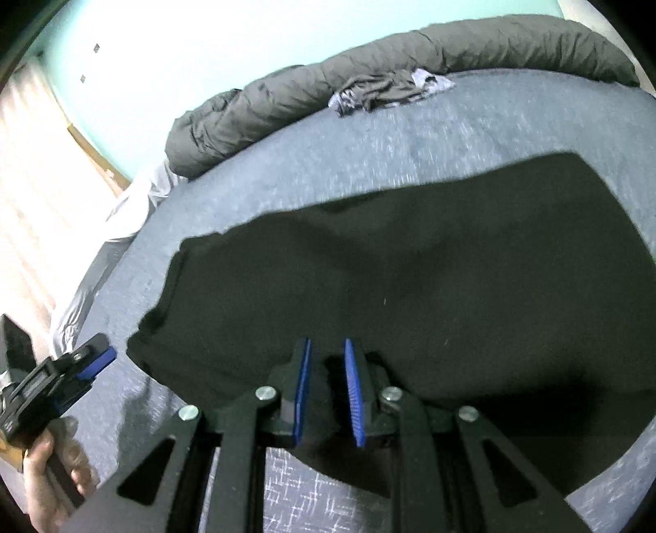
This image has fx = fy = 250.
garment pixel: column 410, row 267
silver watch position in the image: Can't see any silver watch.
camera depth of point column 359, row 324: 13.5 centimetres.
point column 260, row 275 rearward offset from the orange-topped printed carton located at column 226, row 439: Not in view.
